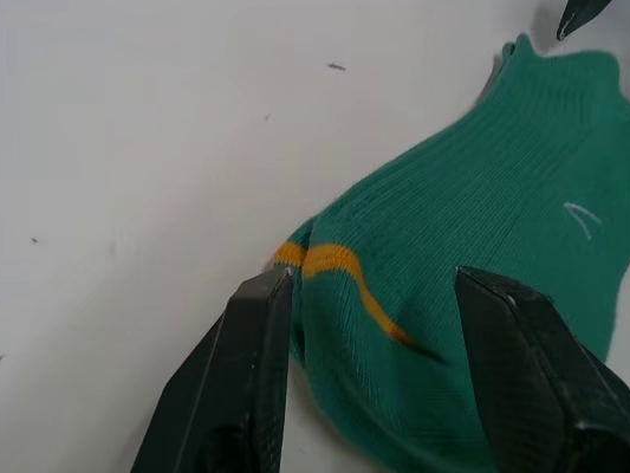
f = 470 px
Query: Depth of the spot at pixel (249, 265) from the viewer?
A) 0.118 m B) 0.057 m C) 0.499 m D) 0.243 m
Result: A
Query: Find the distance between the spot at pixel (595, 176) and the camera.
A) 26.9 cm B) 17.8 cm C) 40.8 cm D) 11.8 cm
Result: B
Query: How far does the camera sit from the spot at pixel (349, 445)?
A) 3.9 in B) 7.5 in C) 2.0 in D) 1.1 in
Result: A
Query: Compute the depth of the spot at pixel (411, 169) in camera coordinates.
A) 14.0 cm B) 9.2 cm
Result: A
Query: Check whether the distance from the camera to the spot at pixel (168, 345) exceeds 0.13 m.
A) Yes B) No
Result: B
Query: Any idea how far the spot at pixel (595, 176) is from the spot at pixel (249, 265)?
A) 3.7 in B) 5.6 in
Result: B
